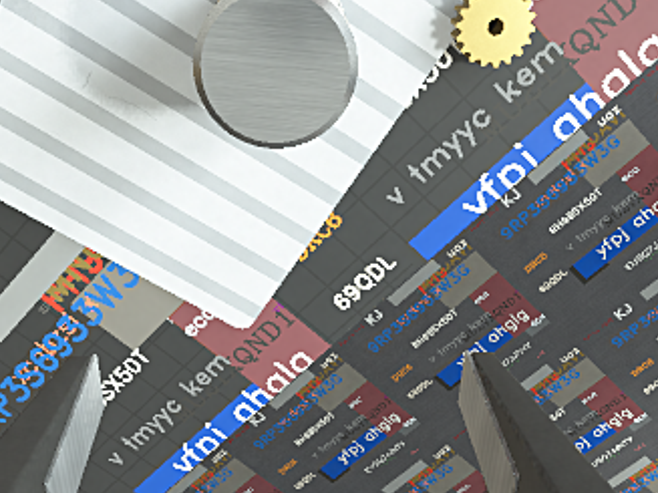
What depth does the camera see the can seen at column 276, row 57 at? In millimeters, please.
333
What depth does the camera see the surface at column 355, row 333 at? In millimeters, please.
1577
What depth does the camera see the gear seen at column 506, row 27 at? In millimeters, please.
422
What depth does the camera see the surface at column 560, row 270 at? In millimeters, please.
1533
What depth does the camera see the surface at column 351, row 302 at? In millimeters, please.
512
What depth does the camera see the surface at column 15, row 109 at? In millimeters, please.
447
